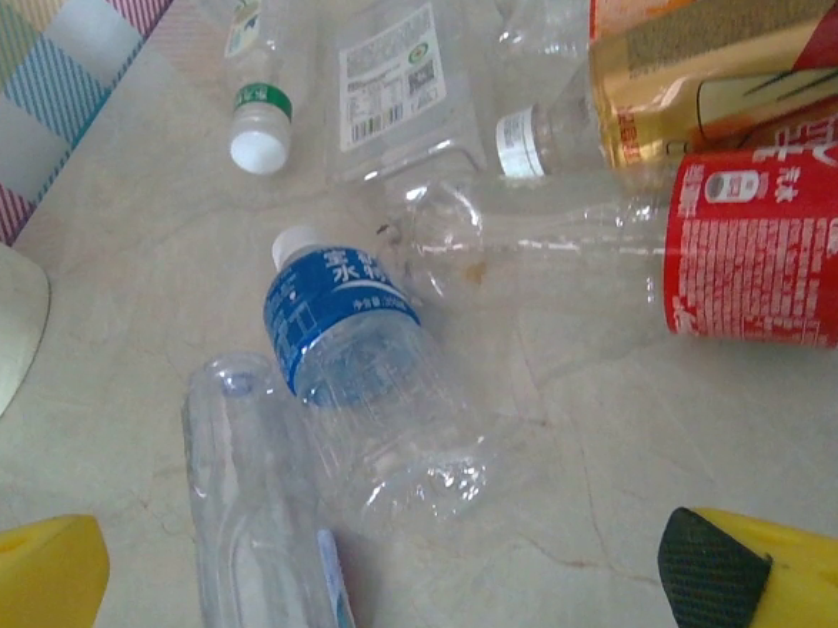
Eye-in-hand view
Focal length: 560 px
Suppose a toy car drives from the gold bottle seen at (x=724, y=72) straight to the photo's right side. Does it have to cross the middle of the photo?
No
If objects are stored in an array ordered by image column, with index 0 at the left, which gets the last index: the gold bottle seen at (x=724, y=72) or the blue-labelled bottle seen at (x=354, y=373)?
The gold bottle
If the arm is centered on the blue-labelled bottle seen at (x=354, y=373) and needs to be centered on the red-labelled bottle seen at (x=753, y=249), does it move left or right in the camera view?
Right
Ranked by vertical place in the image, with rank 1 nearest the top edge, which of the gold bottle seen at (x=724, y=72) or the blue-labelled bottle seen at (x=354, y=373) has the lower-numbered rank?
The gold bottle
